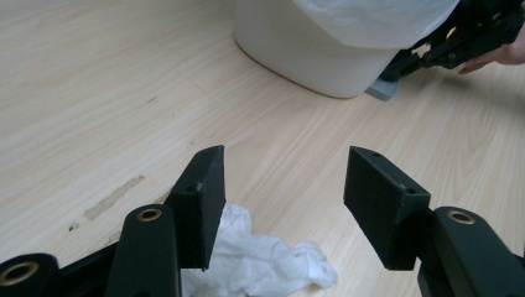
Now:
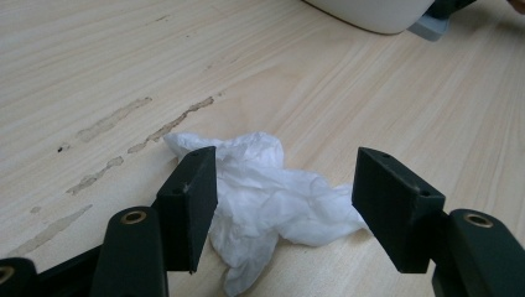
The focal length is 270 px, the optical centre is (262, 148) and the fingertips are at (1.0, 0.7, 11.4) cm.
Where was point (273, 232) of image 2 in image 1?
[240, 292]
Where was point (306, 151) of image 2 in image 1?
[271, 215]
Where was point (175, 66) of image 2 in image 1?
[163, 144]
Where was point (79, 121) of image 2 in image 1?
[86, 202]
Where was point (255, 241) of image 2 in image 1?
out of view
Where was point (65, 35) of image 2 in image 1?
[72, 123]
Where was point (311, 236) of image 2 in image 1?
[272, 292]
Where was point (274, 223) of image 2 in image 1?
[241, 285]
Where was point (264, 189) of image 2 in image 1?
[234, 255]
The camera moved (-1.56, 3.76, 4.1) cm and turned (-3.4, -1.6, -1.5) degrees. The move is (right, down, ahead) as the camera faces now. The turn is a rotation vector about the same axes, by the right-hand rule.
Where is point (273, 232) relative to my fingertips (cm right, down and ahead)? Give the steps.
In image 1: (240, 292)
Lens distortion: small
Without the rotation = (240, 292) rotated by (3.4, 1.6, 1.5) degrees = (245, 271)
Shift in y = 271 - 232 = 39 px
Pixels from centre = 271 - 148 = 123 px
Depth = (focal length * move down - pixels from centre * move ahead) / shift = (270 * 3.76 - 123 * 4.1) / 39 = (1015.2 - 504.3) / 39 = 510.9 / 39 = 13.1 cm
Right of the camera = (x - centre x) * depth / focal length = (273 - 262) * 13.1 / 270 = 0.5 cm
Down from the camera = (y - centre y) * depth / focal length = (232 - 148) * 13.1 / 270 = 4.1 cm
From the fingertips = (right, down, depth) - fingertips = (0.5, 4.1, 13.1) - (1.0, 0.7, 11.4) = (-0.5, 3.4, 1.7) cm
Would closing now pinch that exact spot? no
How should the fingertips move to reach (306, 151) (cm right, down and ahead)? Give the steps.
In image 1: (271, 215)
Lens distortion: small
Without the rotation = (271, 215) rotated by (3.4, 1.6, 1.5) degrees = (277, 199)
Shift in y = 199 - 151 = 48 px
Pixels from centre = 199 - 148 = 51 px
Depth = (focal length * move down - pixels from centre * move ahead) / shift = (270 * 3.76 - 51 * 4.1) / 48 = (1015.2 - 209.1) / 48 = 806.1 / 48 = 16.8 cm
Right of the camera = (x - centre x) * depth / focal length = (306 - 262) * 16.8 / 270 = 2.7 cm
Down from the camera = (y - centre y) * depth / focal length = (151 - 148) * 16.8 / 270 = 0.2 cm
From the fingertips = (right, down, depth) - fingertips = (2.7, 0.2, 16.8) - (1.0, 0.7, 11.4) = (1.7, -0.5, 5.4) cm
Would closing now pinch that exact spot? no
